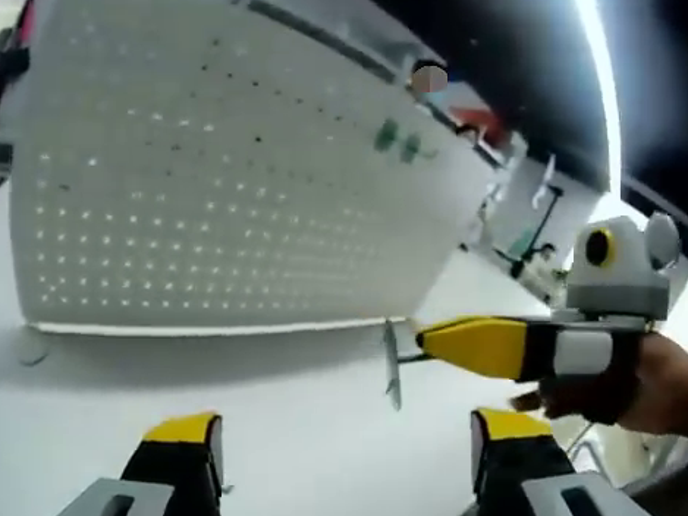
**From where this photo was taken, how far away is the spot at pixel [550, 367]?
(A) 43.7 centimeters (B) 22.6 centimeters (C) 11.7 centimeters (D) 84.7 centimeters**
(C)

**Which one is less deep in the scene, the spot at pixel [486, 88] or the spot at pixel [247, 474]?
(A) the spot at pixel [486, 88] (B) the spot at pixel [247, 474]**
(B)

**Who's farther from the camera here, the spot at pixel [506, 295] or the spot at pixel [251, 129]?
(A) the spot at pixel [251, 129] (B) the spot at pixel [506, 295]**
(B)

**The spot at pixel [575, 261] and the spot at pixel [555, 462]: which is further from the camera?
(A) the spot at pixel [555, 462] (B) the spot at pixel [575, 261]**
(B)

